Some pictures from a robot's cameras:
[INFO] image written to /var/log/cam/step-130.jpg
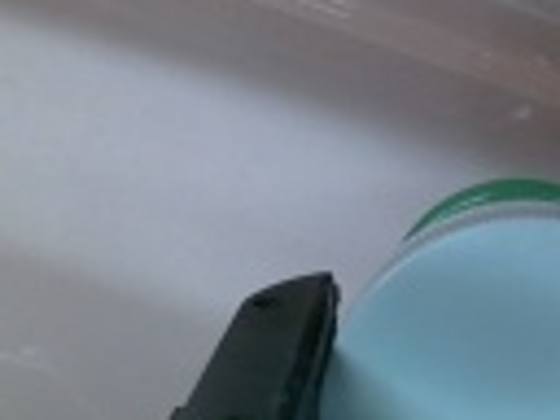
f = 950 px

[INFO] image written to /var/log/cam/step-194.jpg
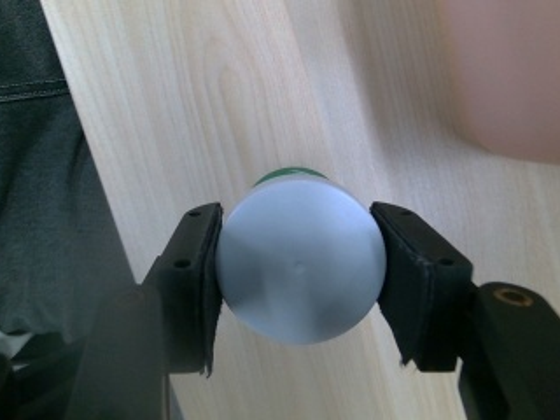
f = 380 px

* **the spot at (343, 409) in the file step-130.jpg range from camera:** 8.8 cm.
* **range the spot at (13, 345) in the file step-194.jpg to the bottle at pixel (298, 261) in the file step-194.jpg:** 29.6 cm.
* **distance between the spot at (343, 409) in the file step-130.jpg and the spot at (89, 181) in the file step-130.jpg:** 12.3 cm.
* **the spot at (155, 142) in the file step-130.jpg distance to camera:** 19.6 cm.
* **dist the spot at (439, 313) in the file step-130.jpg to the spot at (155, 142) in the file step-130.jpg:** 11.9 cm.
